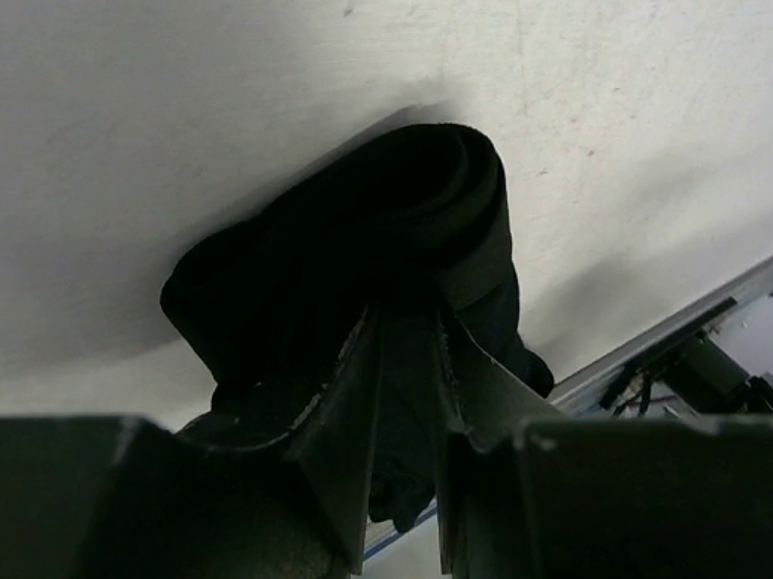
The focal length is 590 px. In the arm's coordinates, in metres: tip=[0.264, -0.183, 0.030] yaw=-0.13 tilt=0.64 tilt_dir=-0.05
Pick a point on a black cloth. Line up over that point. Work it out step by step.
Black cloth: pixel (267, 299)
Where the gripper would land: (400, 301)
Offset right in the picture ≈ -0.030 m
Offset up in the picture ≈ 0.017 m
Picture right, in the arm's axes = (cos(yaw), sin(yaw)) = (cos(-0.13), sin(-0.13)) = (0.992, -0.130)
Picture up, in the arm's axes = (-sin(yaw), cos(yaw)) = (0.130, 0.992)
Move = offset right × picture right + offset up × picture up = -0.030 × (0.992, -0.130) + 0.017 × (0.130, 0.992) = (-0.028, 0.021) m
Target = tip + move = (0.264, -0.183) + (-0.028, 0.021) = (0.236, -0.162) m
Length of the move = √((-0.028)² + 0.021²) = 0.035 m
Lined up before the move (within 0.02 m)? 0.035 ≥ 0.02, so no
